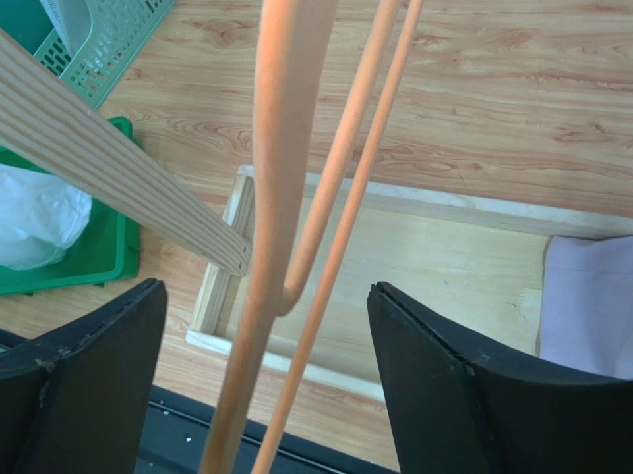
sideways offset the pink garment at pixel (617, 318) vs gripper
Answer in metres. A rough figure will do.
0.34 metres right
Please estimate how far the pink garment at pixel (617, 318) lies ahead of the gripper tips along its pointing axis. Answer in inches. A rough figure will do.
5 inches
